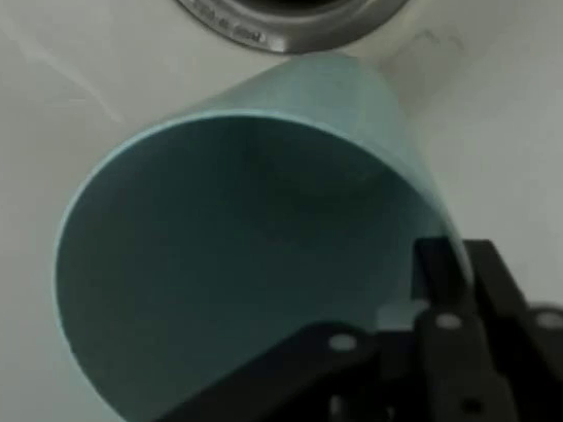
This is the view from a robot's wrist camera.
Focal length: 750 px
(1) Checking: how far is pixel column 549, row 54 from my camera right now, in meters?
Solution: 0.287 m.
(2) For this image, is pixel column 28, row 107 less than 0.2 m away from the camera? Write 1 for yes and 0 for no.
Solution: 0
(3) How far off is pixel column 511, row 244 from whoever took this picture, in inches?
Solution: 12.7 in.
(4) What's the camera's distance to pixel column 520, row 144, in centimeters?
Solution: 30.4 cm.
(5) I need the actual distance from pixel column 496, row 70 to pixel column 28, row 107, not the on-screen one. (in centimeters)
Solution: 19.3 cm.
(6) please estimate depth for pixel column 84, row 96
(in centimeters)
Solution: 32.0 cm.
